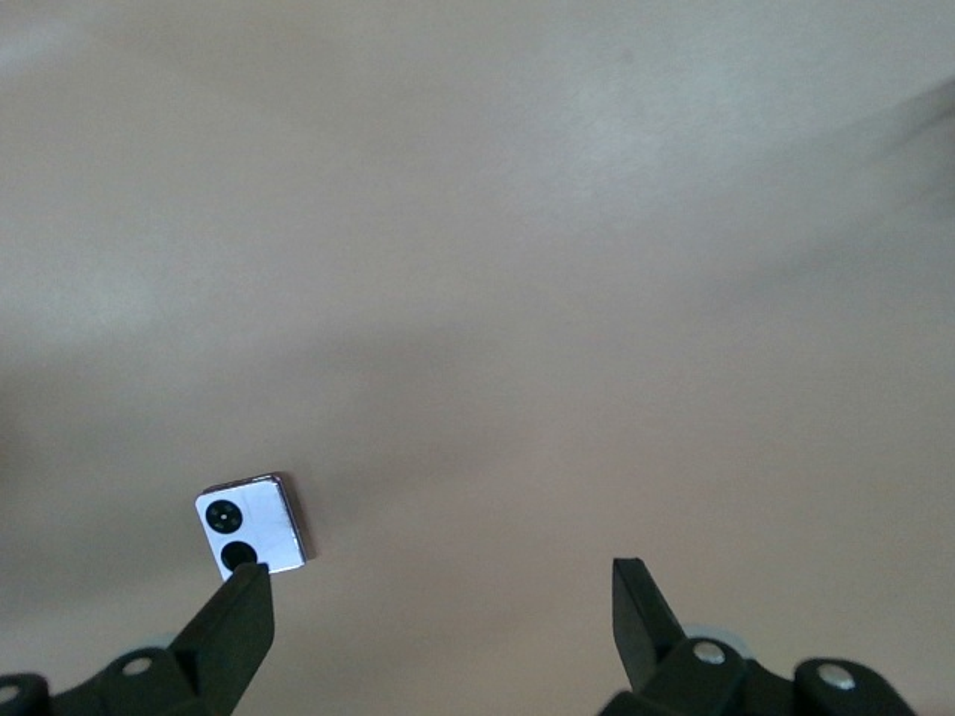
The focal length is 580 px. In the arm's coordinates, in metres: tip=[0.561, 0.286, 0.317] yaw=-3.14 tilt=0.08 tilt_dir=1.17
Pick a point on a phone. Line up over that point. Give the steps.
Phone: pixel (251, 525)
Spot straight below the gripper: (476, 358)
Gap right in the picture ≈ -0.193 m
Gap up in the picture ≈ -0.141 m
Picture right, in the arm's axes = (cos(yaw), sin(yaw)) = (cos(-3.14), sin(-3.14)) = (-1.000, -0.002)
Picture up, in the arm's axes = (-sin(yaw), cos(yaw)) = (0.002, -1.000)
Move = gap right × picture right + gap up × picture up = -0.193 × (-1.000, -0.002) + (-0.141) × (0.002, -1.000) = (0.193, 0.141) m
New position = tip + move = (0.561, 0.286) + (0.193, 0.141) = (0.754, 0.427) m
Length of the move = √(0.193² + 0.141²) = 0.239 m
Lined up before moving (within 0.02 m)? 0.239 ≥ 0.02, so no
